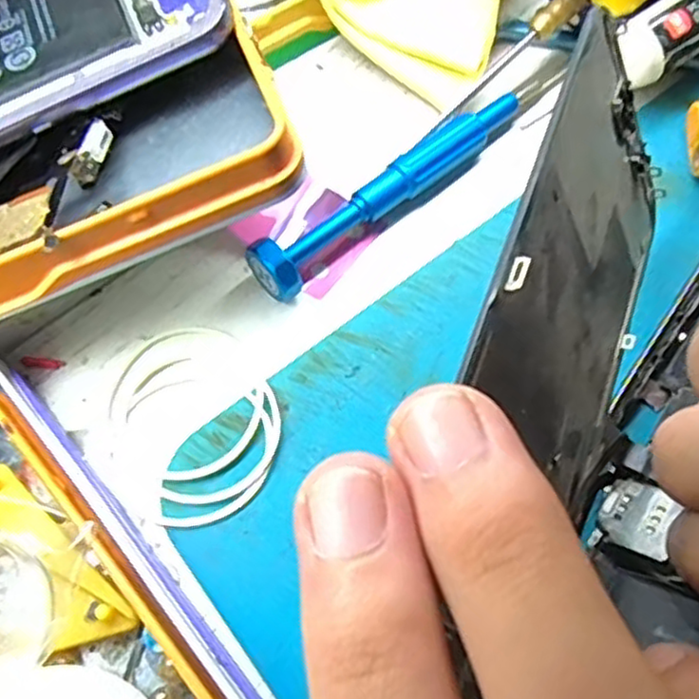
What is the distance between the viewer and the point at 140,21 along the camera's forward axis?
0.527 ft

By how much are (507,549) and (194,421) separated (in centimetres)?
11.1

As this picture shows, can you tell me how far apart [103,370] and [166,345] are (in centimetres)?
1.7

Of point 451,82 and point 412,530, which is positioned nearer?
point 412,530

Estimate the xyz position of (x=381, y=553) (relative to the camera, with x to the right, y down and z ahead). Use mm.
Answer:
(4, 24, 83)

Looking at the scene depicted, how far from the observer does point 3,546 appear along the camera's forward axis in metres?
0.142

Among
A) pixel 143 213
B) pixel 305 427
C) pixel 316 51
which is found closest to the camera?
pixel 143 213

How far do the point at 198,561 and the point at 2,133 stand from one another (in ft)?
0.346

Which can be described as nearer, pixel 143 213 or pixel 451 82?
pixel 143 213

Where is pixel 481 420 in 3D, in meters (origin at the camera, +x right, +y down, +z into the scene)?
(0.017, 0.009, 0.089)

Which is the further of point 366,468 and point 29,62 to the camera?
point 29,62

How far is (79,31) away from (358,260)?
0.087m

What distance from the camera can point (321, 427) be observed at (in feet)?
0.563

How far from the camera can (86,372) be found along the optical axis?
0.180 metres

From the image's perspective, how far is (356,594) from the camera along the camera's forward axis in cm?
8.0

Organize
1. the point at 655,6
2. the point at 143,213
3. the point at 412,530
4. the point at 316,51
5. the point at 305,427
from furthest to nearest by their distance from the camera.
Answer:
the point at 316,51
the point at 655,6
the point at 305,427
the point at 143,213
the point at 412,530

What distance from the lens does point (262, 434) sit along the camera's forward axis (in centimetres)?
17.0

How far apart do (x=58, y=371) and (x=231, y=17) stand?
0.097 meters

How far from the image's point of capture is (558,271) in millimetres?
130

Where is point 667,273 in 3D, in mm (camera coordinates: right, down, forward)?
(84, -20, 186)

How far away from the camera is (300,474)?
167mm

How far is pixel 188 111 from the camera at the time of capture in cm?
17.4
